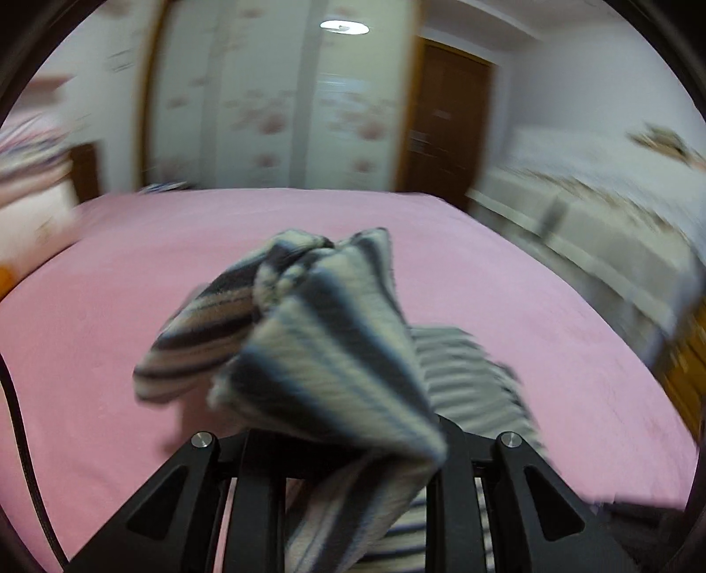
Let me know how far beyond point (302, 153) point (485, 115) sits along the viewing direction. Roughly is fine. Reply in plain English. Point (485, 115) sits 0.4 m further back.
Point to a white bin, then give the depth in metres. I can't spot any white bin.
Need depth of point (203, 268) from the camera. Roughly is fine. Reply in plain English. I'd estimate 0.5 m.
Which sits in front relative to the camera, point (548, 425) or the brown door? Reply in plain English. The closer one is point (548, 425).
